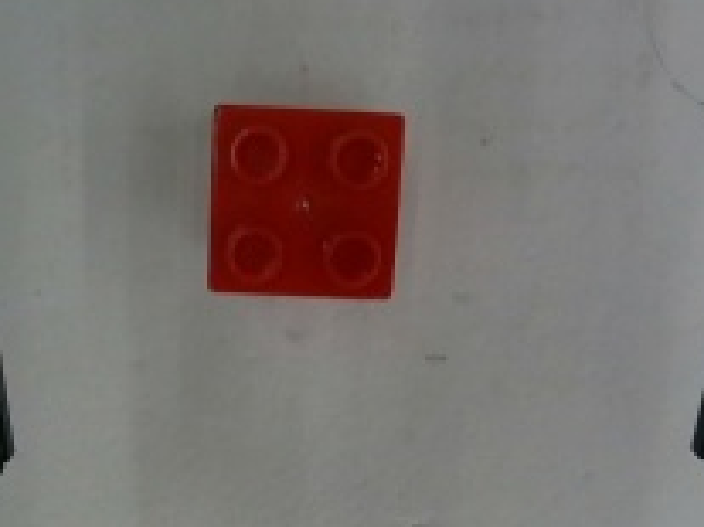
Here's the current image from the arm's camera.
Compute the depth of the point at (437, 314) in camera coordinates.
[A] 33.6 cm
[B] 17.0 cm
B
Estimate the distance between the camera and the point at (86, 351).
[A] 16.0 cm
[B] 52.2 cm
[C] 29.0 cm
A
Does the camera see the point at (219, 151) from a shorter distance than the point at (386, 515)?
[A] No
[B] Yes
B
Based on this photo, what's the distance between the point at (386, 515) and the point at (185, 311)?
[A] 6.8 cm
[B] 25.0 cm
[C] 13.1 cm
A
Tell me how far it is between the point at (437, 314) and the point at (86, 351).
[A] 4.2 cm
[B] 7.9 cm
B
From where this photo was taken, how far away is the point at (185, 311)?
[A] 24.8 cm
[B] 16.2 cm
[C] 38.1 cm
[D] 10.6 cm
B
